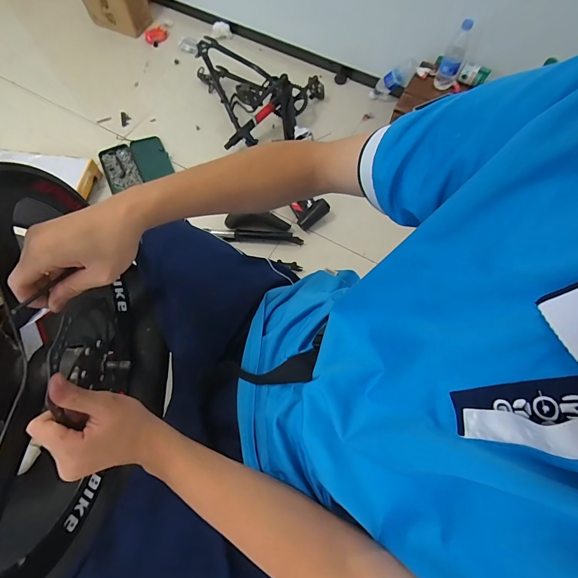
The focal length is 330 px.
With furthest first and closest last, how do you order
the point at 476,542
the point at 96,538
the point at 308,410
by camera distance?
the point at 96,538, the point at 308,410, the point at 476,542

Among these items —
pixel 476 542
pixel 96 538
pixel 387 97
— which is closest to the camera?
pixel 476 542

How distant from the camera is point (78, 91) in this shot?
1362 mm

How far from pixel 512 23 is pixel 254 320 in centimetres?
129.3

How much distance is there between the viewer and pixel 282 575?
28.9cm

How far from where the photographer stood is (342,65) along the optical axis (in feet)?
4.753

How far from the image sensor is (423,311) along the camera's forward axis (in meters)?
0.276

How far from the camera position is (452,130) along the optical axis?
0.249 metres

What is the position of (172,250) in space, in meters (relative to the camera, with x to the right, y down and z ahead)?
(-0.204, -0.067, 0.568)

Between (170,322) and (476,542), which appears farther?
(170,322)

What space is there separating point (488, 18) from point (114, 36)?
146.1cm

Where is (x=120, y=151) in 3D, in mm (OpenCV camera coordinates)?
(-660, -538, 1280)

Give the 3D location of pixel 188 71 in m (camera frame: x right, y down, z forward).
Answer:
(-0.450, -0.975, 1.460)

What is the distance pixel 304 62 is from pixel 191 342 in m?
1.511

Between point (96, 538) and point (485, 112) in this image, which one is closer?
point (485, 112)

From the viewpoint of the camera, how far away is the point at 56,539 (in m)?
0.369

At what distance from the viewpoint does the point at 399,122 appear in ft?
0.973

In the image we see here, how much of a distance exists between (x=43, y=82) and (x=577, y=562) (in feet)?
6.887

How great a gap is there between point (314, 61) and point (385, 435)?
1.691 m

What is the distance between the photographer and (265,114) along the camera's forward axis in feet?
4.174

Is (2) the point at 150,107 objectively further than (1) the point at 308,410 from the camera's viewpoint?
Yes

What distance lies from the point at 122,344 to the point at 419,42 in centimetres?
145.3

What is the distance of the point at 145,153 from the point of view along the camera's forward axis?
4.194ft
